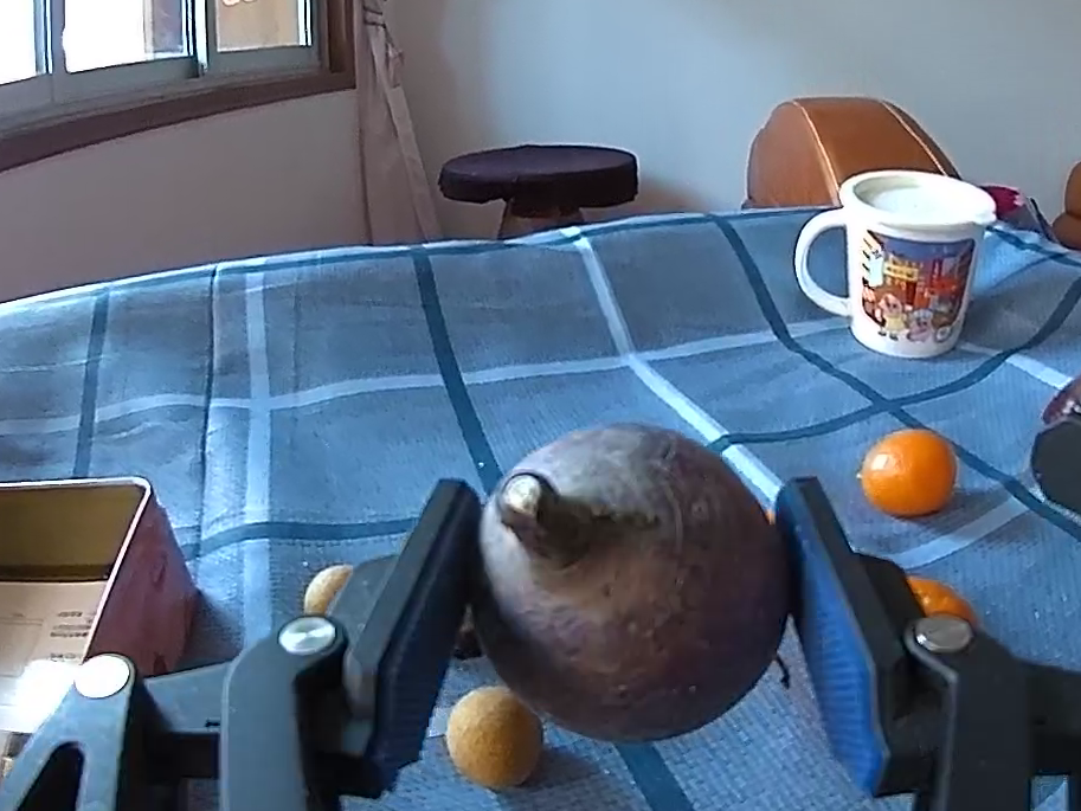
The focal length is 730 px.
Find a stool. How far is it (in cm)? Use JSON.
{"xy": [538, 182], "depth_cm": 204.2}
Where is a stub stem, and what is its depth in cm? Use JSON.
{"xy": [533, 503], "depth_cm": 8.5}
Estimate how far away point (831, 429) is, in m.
0.347
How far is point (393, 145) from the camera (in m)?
2.301
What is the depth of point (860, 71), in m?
2.311
